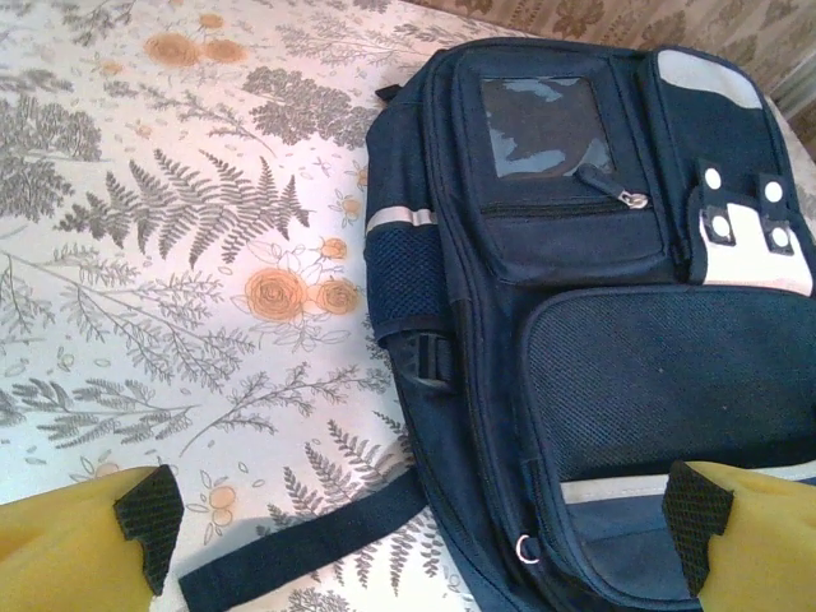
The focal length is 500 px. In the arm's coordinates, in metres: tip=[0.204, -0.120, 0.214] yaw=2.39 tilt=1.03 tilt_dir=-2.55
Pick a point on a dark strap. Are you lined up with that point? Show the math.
Dark strap: pixel (259, 568)
Where the gripper would land if lowered vertically: (287, 561)
Offset right in the picture ≈ -0.013 m
Offset up in the picture ≈ -0.004 m
Picture right, in the arm's axes = (cos(yaw), sin(yaw)) = (cos(2.39), sin(2.39)) = (-0.731, 0.683)
Picture up, in the arm's axes = (-sin(yaw), cos(yaw)) = (-0.683, -0.731)
Move = offset right · picture right + offset up · picture up = -0.013 · (-0.731, 0.683) + (-0.004) · (-0.683, -0.731) = (0.012, -0.006) m
New position = tip + move = (0.204, -0.120) + (0.012, -0.006) = (0.216, -0.126) m
Length of the move = √(0.012² + (-0.006)²) = 0.013 m
Lined up (within 0.02 m)? 0.013 < 0.02, so yes
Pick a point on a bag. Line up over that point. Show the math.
Bag: pixel (590, 251)
Where the gripper would land if lowered vertically: (287, 561)
Offset right in the picture ≈ 0.141 m
Offset up in the picture ≈ 0.154 m
Picture right, in the arm's axes = (cos(yaw), sin(yaw)) = (cos(2.39), sin(2.39)) = (-0.731, 0.683)
Picture up, in the arm's axes = (-sin(yaw), cos(yaw)) = (-0.683, -0.731)
Move = offset right · picture right + offset up · picture up = 0.141 · (-0.731, 0.683) + 0.154 · (-0.683, -0.731) = (-0.208, -0.016) m
New position = tip + move = (0.204, -0.120) + (-0.208, -0.016) = (-0.004, -0.136) m
Length of the move = √((-0.208)² + (-0.016)²) = 0.209 m
Lined up before moving (within 0.02 m)? 0.209 ≥ 0.02, so no
